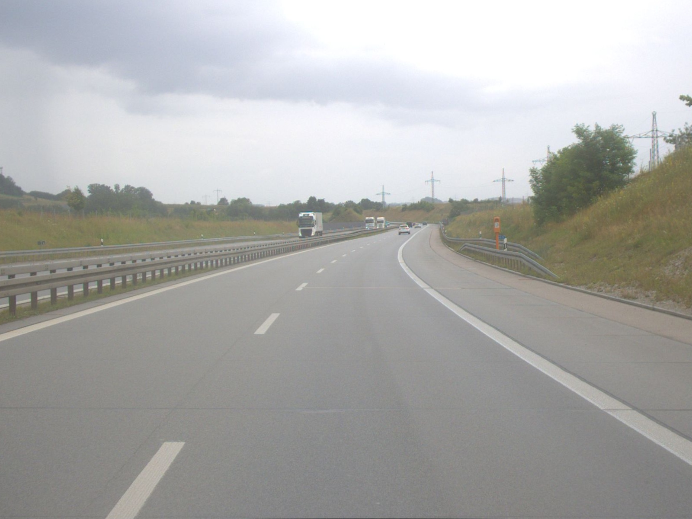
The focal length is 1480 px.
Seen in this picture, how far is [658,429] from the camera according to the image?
1170cm

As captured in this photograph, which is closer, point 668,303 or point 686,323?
point 686,323

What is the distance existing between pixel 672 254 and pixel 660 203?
18809mm

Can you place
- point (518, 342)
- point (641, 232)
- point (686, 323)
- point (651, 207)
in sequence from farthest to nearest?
point (651, 207)
point (641, 232)
point (686, 323)
point (518, 342)

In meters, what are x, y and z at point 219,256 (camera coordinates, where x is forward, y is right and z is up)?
(60.50, -5.18, 0.13)

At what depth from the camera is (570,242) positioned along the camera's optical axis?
73.8 meters

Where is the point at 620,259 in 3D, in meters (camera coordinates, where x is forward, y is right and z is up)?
(49.66, 9.23, -0.01)

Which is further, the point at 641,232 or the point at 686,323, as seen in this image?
the point at 641,232

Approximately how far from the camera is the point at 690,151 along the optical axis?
78.9 meters

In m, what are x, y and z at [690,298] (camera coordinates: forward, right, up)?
(31.03, 7.24, -0.82)

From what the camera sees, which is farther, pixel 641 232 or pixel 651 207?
pixel 651 207

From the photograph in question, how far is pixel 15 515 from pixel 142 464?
1.87 m

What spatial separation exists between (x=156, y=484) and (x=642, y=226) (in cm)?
4921

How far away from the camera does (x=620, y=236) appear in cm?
6068

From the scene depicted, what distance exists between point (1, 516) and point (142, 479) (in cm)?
132

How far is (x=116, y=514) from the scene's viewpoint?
7.99 metres

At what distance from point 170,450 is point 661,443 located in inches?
142

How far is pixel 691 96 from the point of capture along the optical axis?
63912 mm

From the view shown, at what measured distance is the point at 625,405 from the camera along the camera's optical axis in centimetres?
1341

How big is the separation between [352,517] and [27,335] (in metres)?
14.4

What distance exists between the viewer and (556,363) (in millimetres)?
17449

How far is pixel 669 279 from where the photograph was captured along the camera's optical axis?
36765mm

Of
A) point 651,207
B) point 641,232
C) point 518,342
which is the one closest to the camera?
point 518,342
